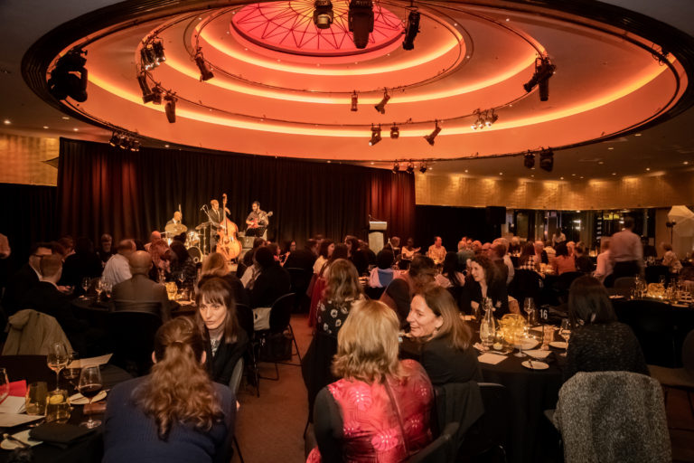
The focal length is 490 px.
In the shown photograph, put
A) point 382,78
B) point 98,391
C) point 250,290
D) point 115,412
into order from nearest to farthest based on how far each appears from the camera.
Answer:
point 115,412 < point 98,391 < point 250,290 < point 382,78

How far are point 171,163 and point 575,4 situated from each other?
36.0 feet

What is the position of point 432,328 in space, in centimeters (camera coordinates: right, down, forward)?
(55, 62, 316)

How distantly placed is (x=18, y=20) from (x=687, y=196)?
59.5 feet

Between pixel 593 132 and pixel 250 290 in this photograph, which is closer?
pixel 250 290

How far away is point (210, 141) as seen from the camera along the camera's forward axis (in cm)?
1341

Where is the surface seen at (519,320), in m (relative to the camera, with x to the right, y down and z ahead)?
(1.29, 0.67, 3.72)

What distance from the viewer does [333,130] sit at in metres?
15.0

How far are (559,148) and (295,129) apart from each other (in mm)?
7370

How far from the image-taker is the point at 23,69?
6.28 meters

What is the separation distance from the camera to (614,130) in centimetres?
1023

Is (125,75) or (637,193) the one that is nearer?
(125,75)

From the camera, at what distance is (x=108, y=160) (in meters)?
12.0

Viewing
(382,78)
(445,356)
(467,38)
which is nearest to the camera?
(445,356)

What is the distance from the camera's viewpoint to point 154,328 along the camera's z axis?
4262 millimetres

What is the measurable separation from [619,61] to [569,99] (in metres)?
2.55

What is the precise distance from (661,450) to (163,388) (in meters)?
2.32

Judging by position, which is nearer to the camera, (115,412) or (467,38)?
(115,412)

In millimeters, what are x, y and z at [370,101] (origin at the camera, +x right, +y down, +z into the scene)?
(633, -3428, 13078)

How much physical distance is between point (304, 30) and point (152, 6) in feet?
18.0

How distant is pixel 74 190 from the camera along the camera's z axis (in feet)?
37.1

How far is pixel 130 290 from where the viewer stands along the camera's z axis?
4.85 meters

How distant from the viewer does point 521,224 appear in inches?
816
